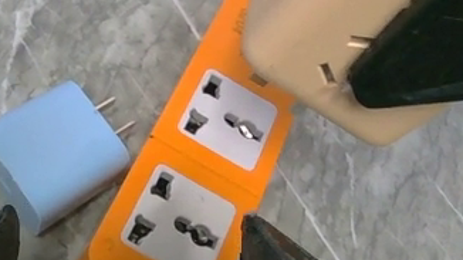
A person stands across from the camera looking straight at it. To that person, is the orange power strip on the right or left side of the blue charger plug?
left

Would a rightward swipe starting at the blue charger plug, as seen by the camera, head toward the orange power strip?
yes

